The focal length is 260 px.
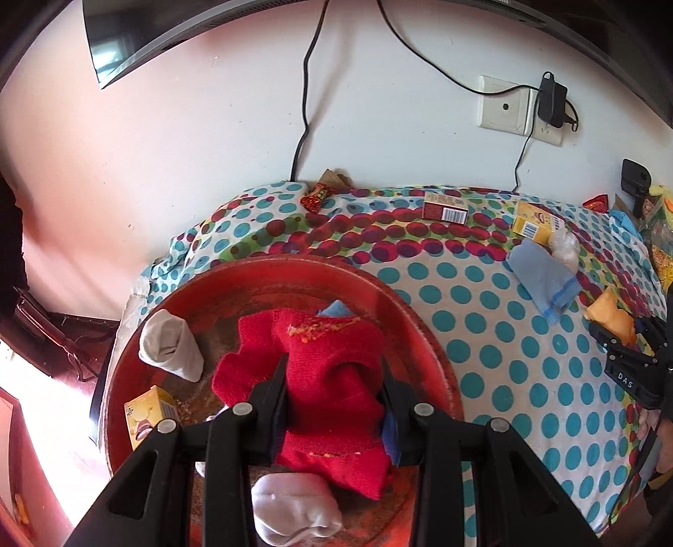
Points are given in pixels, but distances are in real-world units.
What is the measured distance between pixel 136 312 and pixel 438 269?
63.9cm

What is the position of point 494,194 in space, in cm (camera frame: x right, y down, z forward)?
(27.5, -16.5, 35.3)

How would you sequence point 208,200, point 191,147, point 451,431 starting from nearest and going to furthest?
point 451,431
point 191,147
point 208,200

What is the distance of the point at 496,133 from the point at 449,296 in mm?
282

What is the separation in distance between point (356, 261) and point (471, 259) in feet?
0.460

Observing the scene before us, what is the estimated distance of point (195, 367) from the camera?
219mm

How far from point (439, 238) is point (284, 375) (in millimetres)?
280

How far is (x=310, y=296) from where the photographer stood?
0.270 meters

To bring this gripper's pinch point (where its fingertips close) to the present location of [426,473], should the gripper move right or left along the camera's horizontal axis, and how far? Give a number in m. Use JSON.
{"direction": "right", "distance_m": 0.024}

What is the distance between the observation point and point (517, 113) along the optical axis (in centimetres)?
23.8

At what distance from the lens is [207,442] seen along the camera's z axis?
0.062m

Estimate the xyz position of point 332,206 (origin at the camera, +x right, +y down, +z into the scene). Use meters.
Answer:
(0.001, -0.125, 0.367)

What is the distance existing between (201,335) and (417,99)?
410 millimetres

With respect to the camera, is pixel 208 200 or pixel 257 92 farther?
pixel 208 200

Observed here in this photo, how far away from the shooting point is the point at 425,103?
274mm

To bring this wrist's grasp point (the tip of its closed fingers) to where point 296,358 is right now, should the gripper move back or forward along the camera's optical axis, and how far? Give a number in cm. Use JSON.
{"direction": "back", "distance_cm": 4.0}

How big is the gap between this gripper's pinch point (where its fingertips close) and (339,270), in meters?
0.123

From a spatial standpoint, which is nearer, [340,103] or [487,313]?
[487,313]

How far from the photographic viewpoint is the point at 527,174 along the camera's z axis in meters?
0.321

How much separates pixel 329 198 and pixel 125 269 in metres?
0.696

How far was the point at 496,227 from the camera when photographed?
0.306m

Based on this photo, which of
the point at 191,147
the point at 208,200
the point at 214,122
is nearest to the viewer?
the point at 214,122

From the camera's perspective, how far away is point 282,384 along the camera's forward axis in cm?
8.7

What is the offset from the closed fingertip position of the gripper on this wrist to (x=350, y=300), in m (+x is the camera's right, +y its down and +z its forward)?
(0.018, -0.025, 0.125)

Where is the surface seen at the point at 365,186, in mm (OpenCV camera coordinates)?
(54, -173, 398)

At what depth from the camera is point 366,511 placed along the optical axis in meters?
0.140

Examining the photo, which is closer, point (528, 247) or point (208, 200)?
point (528, 247)
